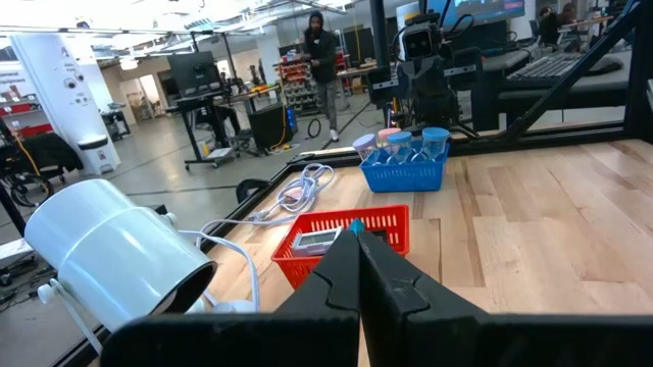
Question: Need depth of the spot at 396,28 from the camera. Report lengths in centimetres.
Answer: Approximately 115.9 cm.

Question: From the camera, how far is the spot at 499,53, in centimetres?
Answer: Approximately 117.0 cm.

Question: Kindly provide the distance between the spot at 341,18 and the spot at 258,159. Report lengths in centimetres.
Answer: Approximately 250.2 cm.

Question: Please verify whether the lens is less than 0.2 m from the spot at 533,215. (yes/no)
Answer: No.

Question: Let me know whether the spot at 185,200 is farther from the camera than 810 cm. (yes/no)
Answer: No.

